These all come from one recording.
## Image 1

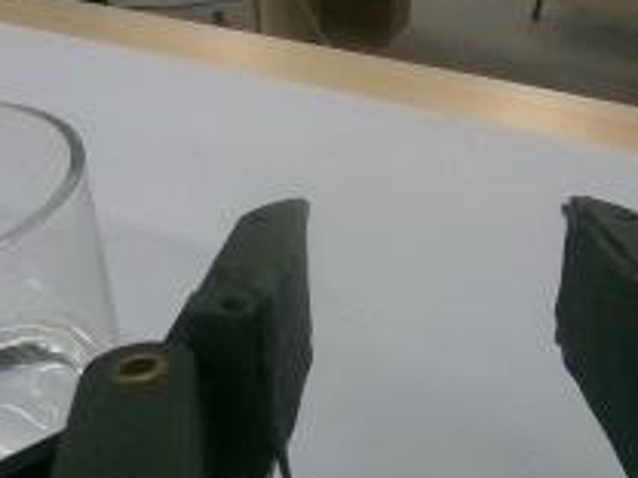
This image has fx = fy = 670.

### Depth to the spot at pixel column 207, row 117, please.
Looks like 340 millimetres.

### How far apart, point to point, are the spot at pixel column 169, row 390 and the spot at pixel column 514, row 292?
My estimate is 191 millimetres.

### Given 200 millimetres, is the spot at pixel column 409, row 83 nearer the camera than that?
No

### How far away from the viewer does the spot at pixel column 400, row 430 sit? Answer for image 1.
Its depth is about 195 millimetres.

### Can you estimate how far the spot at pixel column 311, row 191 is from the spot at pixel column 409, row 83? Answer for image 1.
Around 159 millimetres.

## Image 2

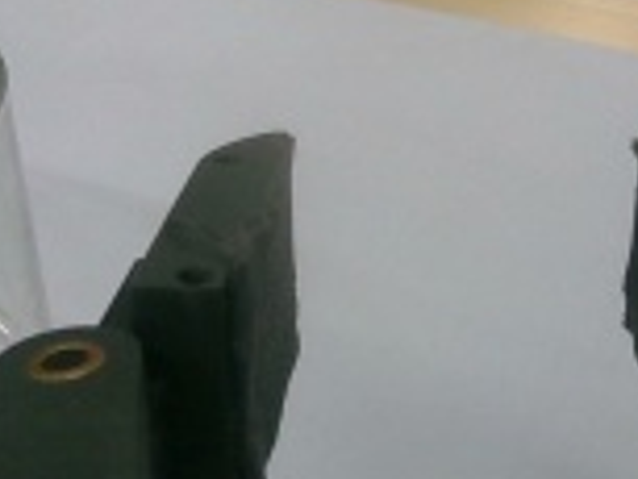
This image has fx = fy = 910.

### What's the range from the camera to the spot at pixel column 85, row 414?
Looks like 63 millimetres.

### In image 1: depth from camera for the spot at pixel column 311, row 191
Estimated at 289 millimetres.

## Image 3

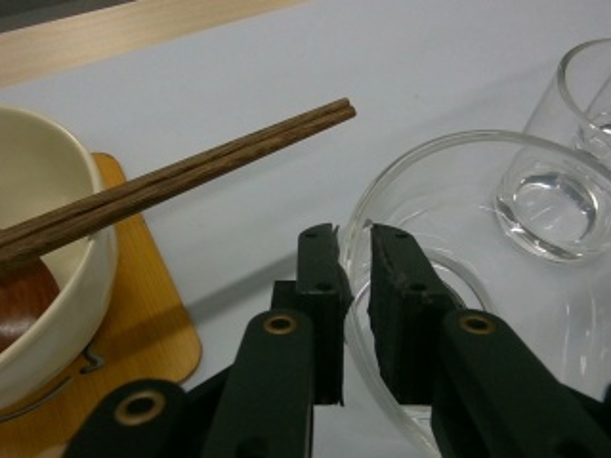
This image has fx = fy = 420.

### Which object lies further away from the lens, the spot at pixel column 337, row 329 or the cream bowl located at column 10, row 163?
The cream bowl located at column 10, row 163 lies farther out.

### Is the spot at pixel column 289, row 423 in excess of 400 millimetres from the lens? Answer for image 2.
No

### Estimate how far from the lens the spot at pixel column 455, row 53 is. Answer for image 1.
Close to 2018 millimetres.

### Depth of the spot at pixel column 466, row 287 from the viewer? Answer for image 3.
I'd say 180 millimetres.

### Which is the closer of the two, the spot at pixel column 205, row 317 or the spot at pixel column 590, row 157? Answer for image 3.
Closer: the spot at pixel column 590, row 157

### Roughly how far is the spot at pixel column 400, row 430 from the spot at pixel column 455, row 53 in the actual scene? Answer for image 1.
I get 1971 millimetres.

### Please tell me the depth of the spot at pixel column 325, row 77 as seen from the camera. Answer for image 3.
Depth: 285 millimetres.

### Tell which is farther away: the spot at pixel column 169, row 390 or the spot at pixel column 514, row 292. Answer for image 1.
The spot at pixel column 514, row 292.

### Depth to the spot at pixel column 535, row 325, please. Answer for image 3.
Around 172 millimetres.

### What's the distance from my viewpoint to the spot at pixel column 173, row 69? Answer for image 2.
Approximately 313 millimetres.

